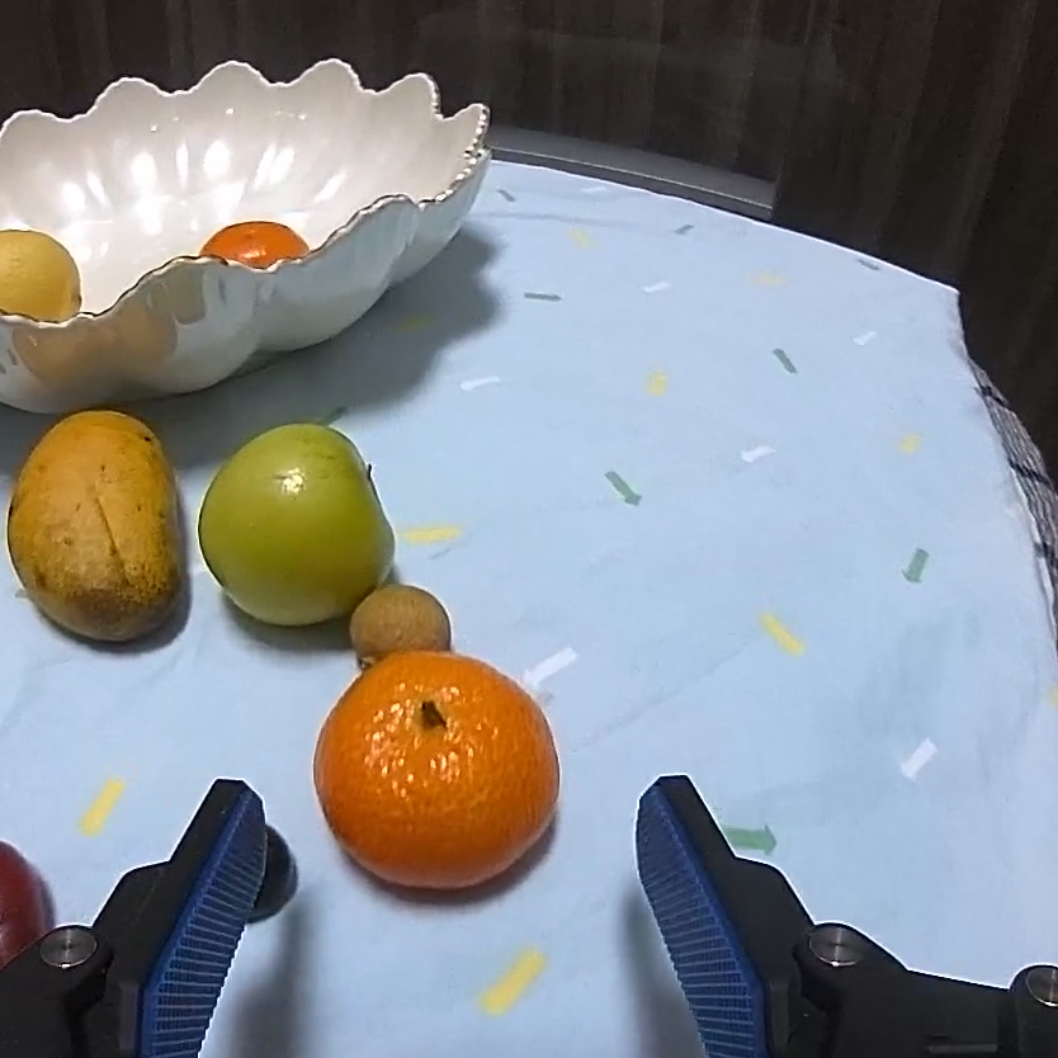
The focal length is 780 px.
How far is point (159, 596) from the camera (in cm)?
18.5
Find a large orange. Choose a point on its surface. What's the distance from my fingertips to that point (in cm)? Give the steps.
Where the fingertips would meet: at (455, 804), depth ≈ 12.9 cm
Large orange: at (435, 768), depth ≈ 13.2 cm
Ahead = object depth - fingertip depth = 13.2 - 12.9 = 0.3 cm
Right of the fingertips ≈ -0.3 cm
Down from the fingertips ≈ -0.6 cm
Total distance = √(ahead² + right² + down²) = √(0.3² + (-0.3)² + (-0.6)²) = 0.7 cm
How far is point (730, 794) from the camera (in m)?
0.161
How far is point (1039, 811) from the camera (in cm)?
14.8
